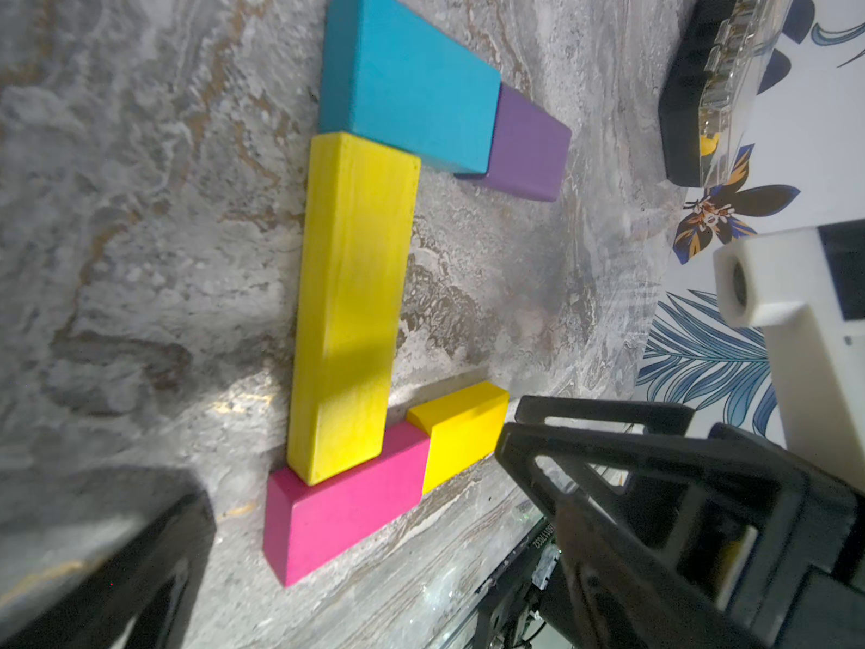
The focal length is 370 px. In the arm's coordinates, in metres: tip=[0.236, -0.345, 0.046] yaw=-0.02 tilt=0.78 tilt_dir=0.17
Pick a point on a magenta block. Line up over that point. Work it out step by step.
Magenta block: pixel (349, 503)
Where the gripper would land: (336, 473)
Offset right in the picture ≈ 0.003 m
Offset up in the picture ≈ -0.013 m
Picture right, in the arm's axes = (cos(yaw), sin(yaw)) = (cos(-0.02), sin(-0.02)) = (1.000, -0.020)
Picture up, in the arm's axes = (-sin(yaw), cos(yaw)) = (0.020, 1.000)
Move = offset right × picture right + offset up × picture up = 0.003 × (1.000, -0.020) + (-0.013) × (0.020, 1.000) = (0.003, -0.013) m
Target = tip + move = (0.236, -0.345) + (0.003, -0.013) = (0.239, -0.358) m
Distance to move = √(0.003² + (-0.013)²) = 0.013 m
Already lined up (within 0.02 m)? 0.013 < 0.02, so yes
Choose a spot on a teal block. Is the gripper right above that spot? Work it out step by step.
Teal block: pixel (406, 78)
Where the gripper would land: (336, 473)
Offset right in the picture ≈ 0.026 m
Offset up in the picture ≈ 0.100 m
Picture right, in the arm's axes = (cos(yaw), sin(yaw)) = (cos(-0.02), sin(-0.02)) = (1.000, -0.020)
Picture up, in the arm's axes = (-sin(yaw), cos(yaw)) = (0.020, 1.000)
Move = offset right × picture right + offset up × picture up = 0.026 × (1.000, -0.020) + 0.100 × (0.020, 1.000) = (0.028, 0.099) m
Target = tip + move = (0.236, -0.345) + (0.028, 0.099) = (0.264, -0.246) m
Distance to move = √(0.028² + 0.099²) = 0.103 m
Lined up (within 0.02 m)? 0.103 ≥ 0.02, so no
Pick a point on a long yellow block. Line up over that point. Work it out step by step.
Long yellow block: pixel (349, 306)
Where the gripper would land: (336, 473)
Offset right in the picture ≈ 0.006 m
Offset up in the picture ≈ 0.048 m
Picture right, in the arm's axes = (cos(yaw), sin(yaw)) = (cos(-0.02), sin(-0.02)) = (1.000, -0.020)
Picture up, in the arm's axes = (-sin(yaw), cos(yaw)) = (0.020, 1.000)
Move = offset right × picture right + offset up × picture up = 0.006 × (1.000, -0.020) + 0.048 × (0.020, 1.000) = (0.007, 0.048) m
Target = tip + move = (0.236, -0.345) + (0.007, 0.048) = (0.243, -0.297) m
Distance to move = √(0.007² + 0.048²) = 0.049 m
Already lined up (within 0.02 m)? 0.049 ≥ 0.02, so no
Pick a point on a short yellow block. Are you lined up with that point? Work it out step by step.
Short yellow block: pixel (463, 436)
Where the gripper would land: (336, 473)
Offset right in the picture ≈ 0.066 m
Offset up in the picture ≈ -0.022 m (measured in the arm's xy plane; from this camera angle, the point appears above the landing spot)
Picture right, in the arm's axes = (cos(yaw), sin(yaw)) = (cos(-0.02), sin(-0.02)) = (1.000, -0.020)
Picture up, in the arm's axes = (-sin(yaw), cos(yaw)) = (0.020, 1.000)
Move = offset right × picture right + offset up × picture up = 0.066 × (1.000, -0.020) + (-0.022) × (0.020, 1.000) = (0.066, -0.023) m
Target = tip + move = (0.236, -0.345) + (0.066, -0.023) = (0.302, -0.368) m
Distance to move = √(0.066² + (-0.023)²) = 0.070 m
Lined up (within 0.02 m)? 0.070 ≥ 0.02, so no
